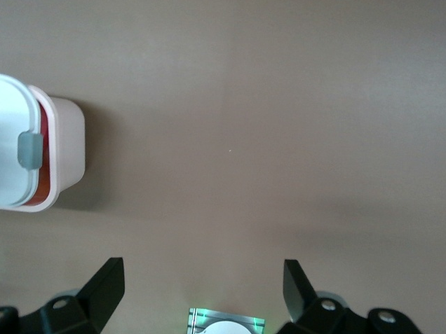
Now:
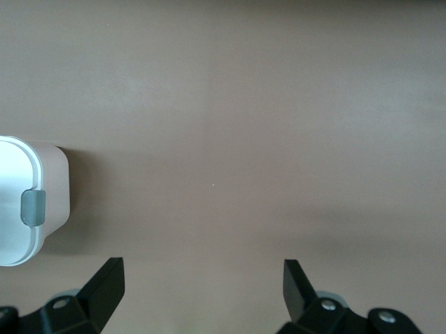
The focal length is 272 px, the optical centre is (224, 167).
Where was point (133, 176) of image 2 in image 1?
[149, 136]
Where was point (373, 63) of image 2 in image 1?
[414, 26]
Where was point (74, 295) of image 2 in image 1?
on the gripper
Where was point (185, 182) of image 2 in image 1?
[201, 145]
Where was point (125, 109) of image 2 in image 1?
[144, 66]
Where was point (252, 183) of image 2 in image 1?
[270, 151]
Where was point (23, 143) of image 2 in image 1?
[40, 93]
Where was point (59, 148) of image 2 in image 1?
[75, 103]
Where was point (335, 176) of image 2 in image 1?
[358, 149]
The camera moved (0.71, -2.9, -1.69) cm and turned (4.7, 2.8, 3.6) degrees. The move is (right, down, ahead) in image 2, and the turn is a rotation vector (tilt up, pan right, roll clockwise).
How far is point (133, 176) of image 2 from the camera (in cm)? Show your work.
In image 1: (149, 136)
Lens distortion: small
With the camera's turn undone = (149, 136) rotated by (-4.7, -2.8, -3.6) degrees = (134, 163)
Parallax in y = 163 − 176 = -13 px
Pixels from centre = 163 − 167 = -4 px
Depth = (focal length × move down − pixels from centre × move ahead) ÷ parallax = (272 × (-2.9) − (-4) × (-1.69)) ÷ (-13) = (-788.8 − 6.76) ÷ (-13) = -795.56 ÷ (-13) = 61.2 cm
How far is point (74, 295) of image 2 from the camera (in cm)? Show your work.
In image 1: it moves with the camera, so can't triangulate
Estimated depth ≈ 11.5 cm
